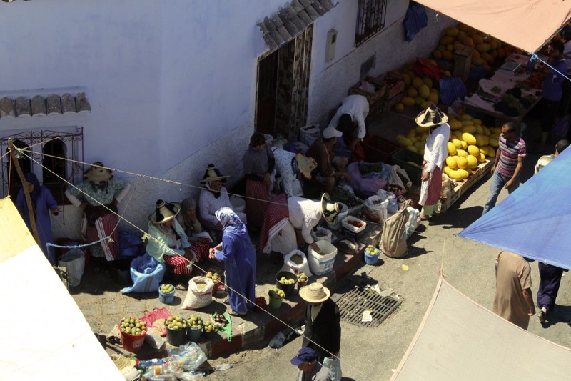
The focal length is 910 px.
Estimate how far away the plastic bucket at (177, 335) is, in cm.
1034.4
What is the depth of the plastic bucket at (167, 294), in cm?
1102.3
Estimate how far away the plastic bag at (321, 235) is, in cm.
1226.6
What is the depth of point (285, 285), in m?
11.375
